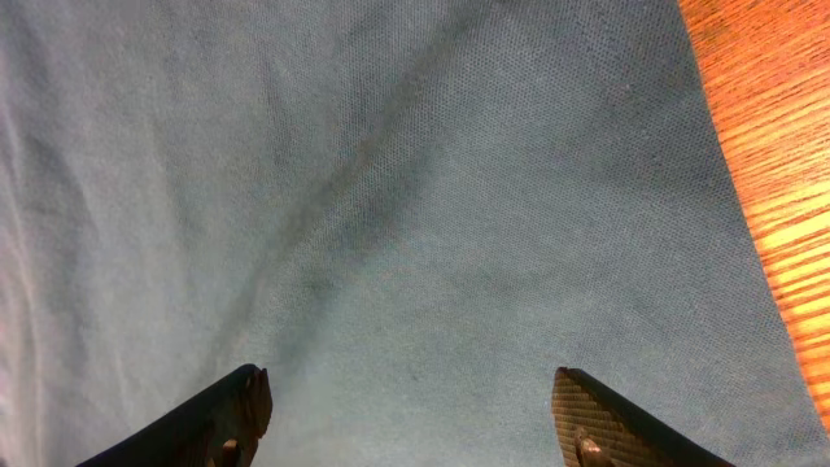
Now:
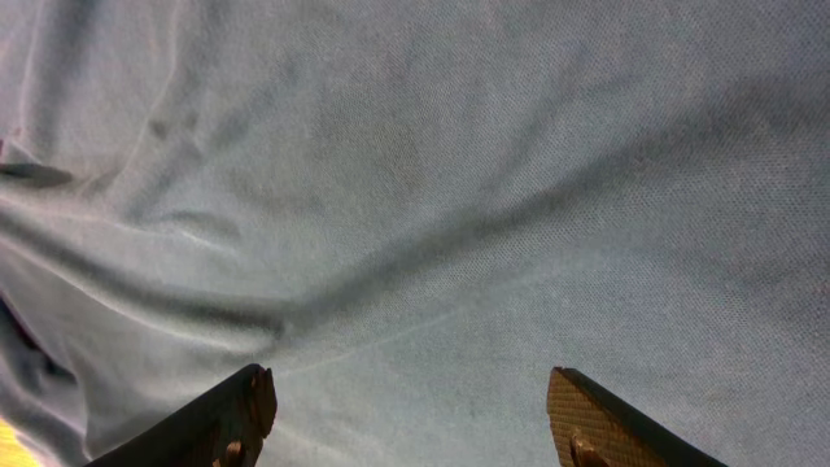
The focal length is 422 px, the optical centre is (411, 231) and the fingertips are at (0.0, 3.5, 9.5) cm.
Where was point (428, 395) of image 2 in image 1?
[372, 374]
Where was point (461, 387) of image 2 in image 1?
[393, 357]
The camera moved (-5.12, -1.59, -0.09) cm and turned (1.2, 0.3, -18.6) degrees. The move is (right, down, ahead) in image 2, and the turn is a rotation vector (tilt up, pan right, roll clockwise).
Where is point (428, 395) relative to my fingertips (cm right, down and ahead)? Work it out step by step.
In image 1: (372, 374)
Lens distortion: small
With the camera's turn undone = (372, 374) rotated by (-1.2, -0.3, 18.6) degrees = (324, 363)
Parallax in x = 324 − 428 = -104 px
Pixels from centre = 324 − 411 = -87 px
Depth = (focal length × move right − pixels from centre × move ahead) / parallax = (422 × (-5.12) − (-87) × (-0.09)) / (-104) = (-2160.64 − 7.83) / (-104) = -2168.47 / (-104) = 20.9 cm
Right of the camera = (x − centre x) × depth / focal length = (428 − 411) × 20.9 / 422 = 0.8 cm
Down from the camera = (y − centre y) × depth / focal length = (395 − 231) × 20.9 / 422 = 8.1 cm
From the fingertips = (right, down, depth) − fingertips = (0.8, 8.1, 20.9) − (0.0, 3.5, 9.5) = (0.8, 4.6, 11.4) cm
Between the fingers? no
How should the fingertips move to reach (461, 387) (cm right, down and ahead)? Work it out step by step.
In image 1: (393, 357)
Lens distortion: small
With the camera's turn undone = (393, 357) rotated by (-1.2, -0.3, 18.6) degrees = (350, 354)
Parallax in x = 350 − 461 = -111 px
Pixels from centre = 350 − 411 = -61 px
Depth = (focal length × move right − pixels from centre × move ahead) / parallax = (422 × (-5.12) − (-61) × (-0.09)) / (-111) = (-2160.64 − 5.49) / (-111) = -2166.13 / (-111) = 19.5 cm
Right of the camera = (x − centre x) × depth / focal length = (461 − 411) × 19.5 / 422 = 2.3 cm
Down from the camera = (y − centre y) × depth / focal length = (387 − 231) × 19.5 / 422 = 7.2 cm
From the fingertips = (right, down, depth) − fingertips = (2.3, 7.2, 19.5) − (0.0, 3.5, 9.5) = (2.3, 3.7, 10.0) cm
Between the fingers? no
